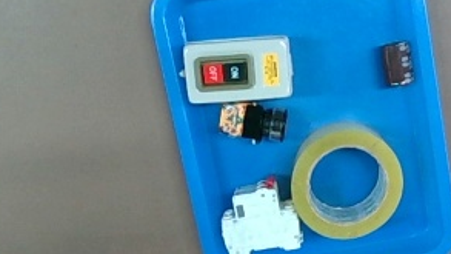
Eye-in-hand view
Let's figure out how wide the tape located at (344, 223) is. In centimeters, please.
Roughly 10.9 cm
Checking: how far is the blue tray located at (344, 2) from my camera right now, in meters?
Roughly 0.600 m
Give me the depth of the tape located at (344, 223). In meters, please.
Roughly 0.600 m
